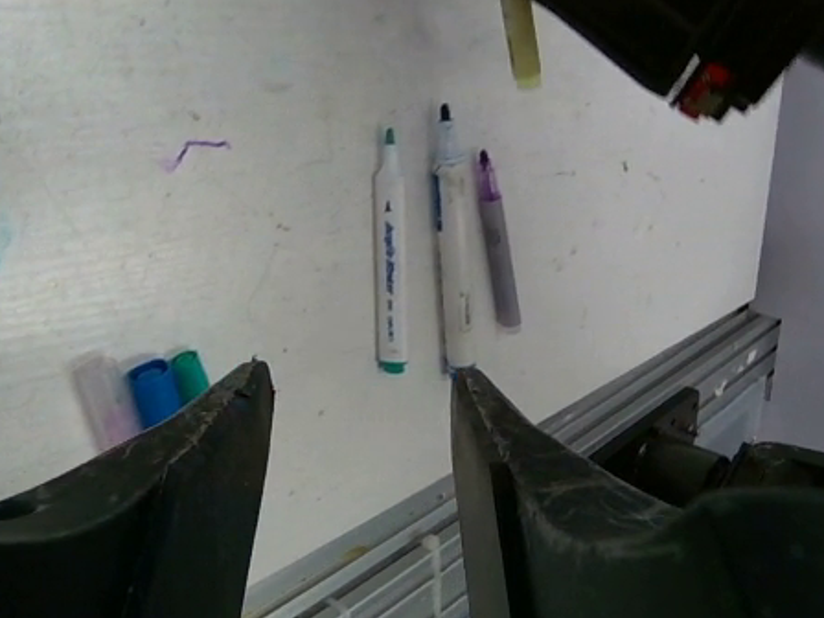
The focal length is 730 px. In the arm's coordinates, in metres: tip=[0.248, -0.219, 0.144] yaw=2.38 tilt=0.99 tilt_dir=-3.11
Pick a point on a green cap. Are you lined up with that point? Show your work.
Green cap: at (188, 377)
Spot straight below the gripper: (86, 285)
Gap right in the picture ≈ 0.030 m
Gap up in the picture ≈ -0.037 m
Picture right, in the arm's axes = (cos(yaw), sin(yaw)) = (cos(2.38), sin(2.38)) = (-0.724, 0.690)
Picture up, in the arm's axes = (-sin(yaw), cos(yaw)) = (-0.690, -0.724)
Move = gap right · picture right + gap up · picture up = 0.030 · (-0.724, 0.690) + (-0.037) · (-0.690, -0.724) = (0.004, 0.047) m
Goal = tip + move = (0.248, -0.219) + (0.004, 0.047) = (0.252, -0.172) m
Distance to move = √(0.004² + 0.047²) = 0.047 m
Lined up (within 0.02 m)? 0.047 ≥ 0.02, so no
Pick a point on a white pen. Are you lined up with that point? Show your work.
White pen: at (449, 175)
Spot straight below the gripper: (86, 285)
Gap right in the picture ≈ 0.165 m
Gap up in the picture ≈ 0.026 m
Picture right, in the arm's axes = (cos(yaw), sin(yaw)) = (cos(2.38), sin(2.38)) = (-0.724, 0.690)
Picture up, in the arm's axes = (-sin(yaw), cos(yaw)) = (-0.690, -0.724)
Move = gap right · picture right + gap up · picture up = 0.165 · (-0.724, 0.690) + 0.026 · (-0.690, -0.724) = (-0.137, 0.095) m
Goal = tip + move = (0.248, -0.219) + (-0.137, 0.095) = (0.111, -0.124) m
Distance to move = √((-0.137)² + 0.095²) = 0.167 m
Lined up (within 0.02 m)? 0.167 ≥ 0.02, so no
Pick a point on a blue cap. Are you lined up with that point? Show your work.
Blue cap: at (151, 381)
Spot straight below the gripper: (86, 285)
Gap right in the picture ≈ 0.015 m
Gap up in the picture ≈ -0.034 m
Picture right, in the arm's axes = (cos(yaw), sin(yaw)) = (cos(2.38), sin(2.38)) = (-0.724, 0.690)
Picture up, in the arm's axes = (-sin(yaw), cos(yaw)) = (-0.690, -0.724)
Move = gap right · picture right + gap up · picture up = 0.015 · (-0.724, 0.690) + (-0.034) · (-0.690, -0.724) = (0.013, 0.035) m
Goal = tip + move = (0.248, -0.219) + (0.013, 0.035) = (0.261, -0.184) m
Distance to move = √(0.013² + 0.035²) = 0.037 m
Lined up (within 0.02 m)? 0.037 ≥ 0.02, so no
